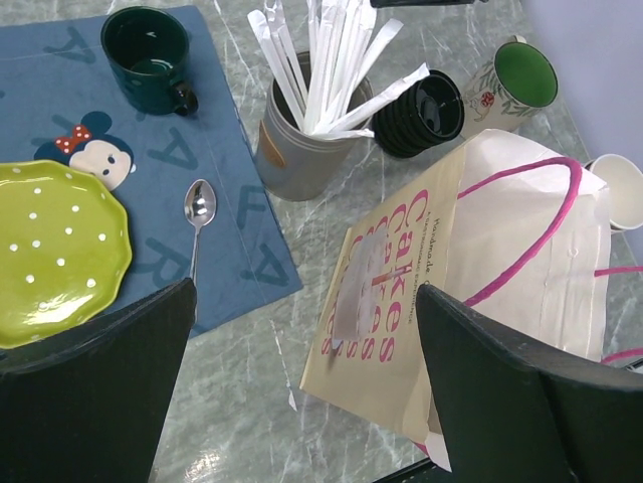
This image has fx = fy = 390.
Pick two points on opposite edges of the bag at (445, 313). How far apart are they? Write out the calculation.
Real size ≈ 27.9 cm
Endpoints: (328, 401), (608, 194)
Size in the image = √((608 - 328)² + (401 - 194)²) = 348 px
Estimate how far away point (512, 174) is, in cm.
30.3
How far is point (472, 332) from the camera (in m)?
0.10
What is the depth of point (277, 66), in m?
0.36
